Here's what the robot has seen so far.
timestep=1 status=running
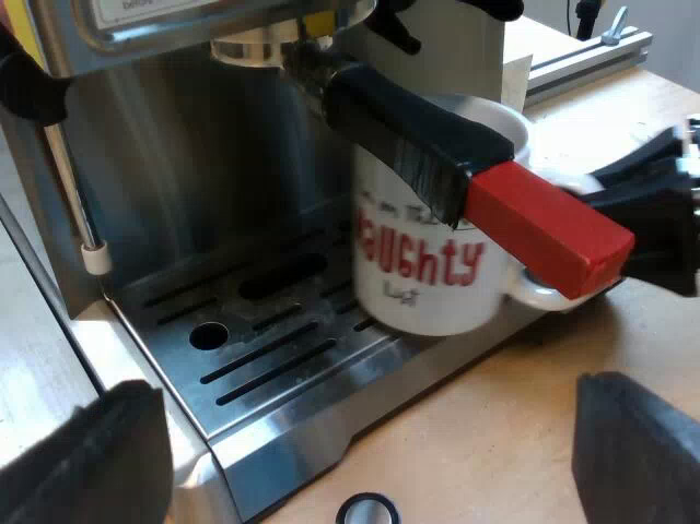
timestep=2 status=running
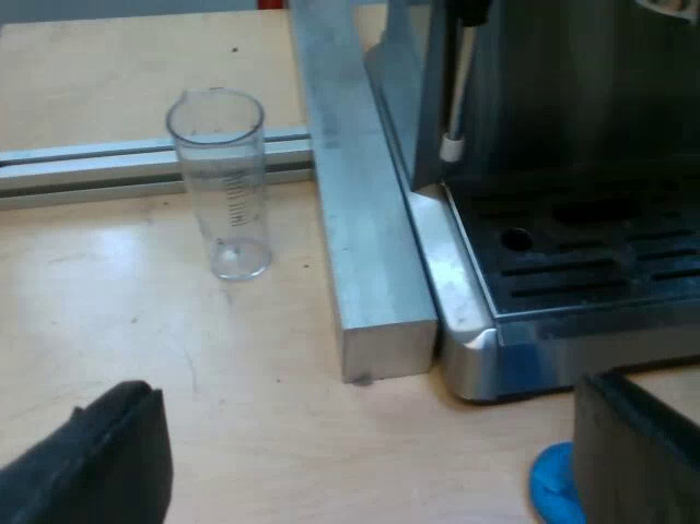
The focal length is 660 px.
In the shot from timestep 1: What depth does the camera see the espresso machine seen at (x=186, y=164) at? ~13.2 inches
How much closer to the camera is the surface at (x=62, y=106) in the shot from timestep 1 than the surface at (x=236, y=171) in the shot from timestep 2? 3.5 inches
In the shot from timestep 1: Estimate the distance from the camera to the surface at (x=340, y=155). ~15.8 inches
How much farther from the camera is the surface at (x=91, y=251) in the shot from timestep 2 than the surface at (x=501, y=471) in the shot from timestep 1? 4.2 inches
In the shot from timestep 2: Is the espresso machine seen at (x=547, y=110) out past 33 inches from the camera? No
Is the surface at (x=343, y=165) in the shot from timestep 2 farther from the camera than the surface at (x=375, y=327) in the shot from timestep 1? Yes
